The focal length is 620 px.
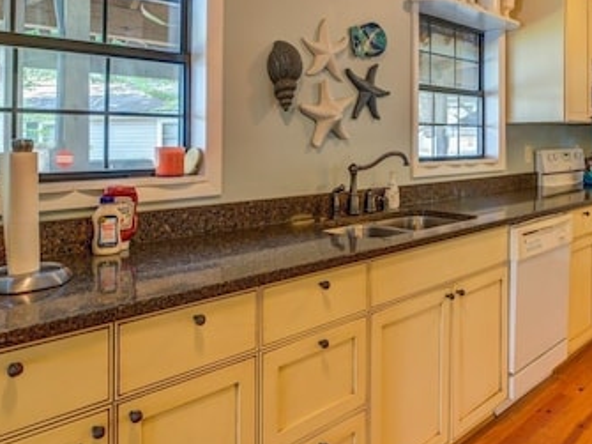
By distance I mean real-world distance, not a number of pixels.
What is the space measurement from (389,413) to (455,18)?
2.34 meters

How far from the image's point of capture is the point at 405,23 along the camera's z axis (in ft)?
10.1

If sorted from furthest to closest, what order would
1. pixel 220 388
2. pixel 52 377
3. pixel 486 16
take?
pixel 486 16, pixel 220 388, pixel 52 377

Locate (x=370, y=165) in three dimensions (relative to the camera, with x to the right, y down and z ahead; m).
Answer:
(0.34, -0.26, 2.80)

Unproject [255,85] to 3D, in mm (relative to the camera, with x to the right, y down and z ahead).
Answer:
(-145, -515, 2428)

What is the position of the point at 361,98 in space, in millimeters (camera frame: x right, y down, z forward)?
(303, -559, 2820)

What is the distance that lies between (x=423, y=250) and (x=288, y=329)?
0.66 meters

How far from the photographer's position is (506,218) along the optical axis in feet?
8.28

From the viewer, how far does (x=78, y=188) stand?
78.7 inches

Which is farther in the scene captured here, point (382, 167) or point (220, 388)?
point (382, 167)

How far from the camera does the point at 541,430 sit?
248cm

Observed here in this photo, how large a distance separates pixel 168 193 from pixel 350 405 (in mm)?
935

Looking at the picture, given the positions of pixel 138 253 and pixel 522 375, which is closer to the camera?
pixel 138 253

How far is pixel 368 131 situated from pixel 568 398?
1.59 m

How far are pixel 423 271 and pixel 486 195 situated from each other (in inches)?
68.7

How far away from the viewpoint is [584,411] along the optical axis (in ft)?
8.65

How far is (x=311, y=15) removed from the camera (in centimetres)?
261

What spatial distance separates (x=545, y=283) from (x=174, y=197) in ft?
5.74

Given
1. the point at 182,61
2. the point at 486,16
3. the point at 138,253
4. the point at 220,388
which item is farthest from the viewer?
the point at 486,16

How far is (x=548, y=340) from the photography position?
2.88 m

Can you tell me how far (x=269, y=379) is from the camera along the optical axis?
1.60 metres

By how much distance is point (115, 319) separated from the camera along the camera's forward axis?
1.30 metres

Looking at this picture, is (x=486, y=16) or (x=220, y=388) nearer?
(x=220, y=388)
